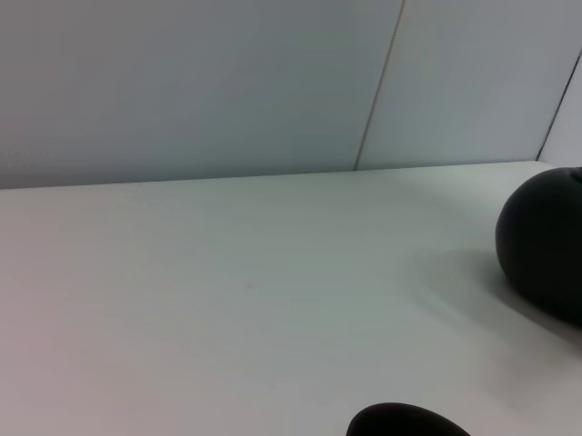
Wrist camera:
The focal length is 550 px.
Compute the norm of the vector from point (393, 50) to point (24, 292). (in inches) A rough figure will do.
About 16 in, straight-line.

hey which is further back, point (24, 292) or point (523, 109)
Point (523, 109).

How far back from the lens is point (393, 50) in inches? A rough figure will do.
About 21 in.

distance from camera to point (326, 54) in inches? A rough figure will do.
Roughly 19 in from the viewpoint.

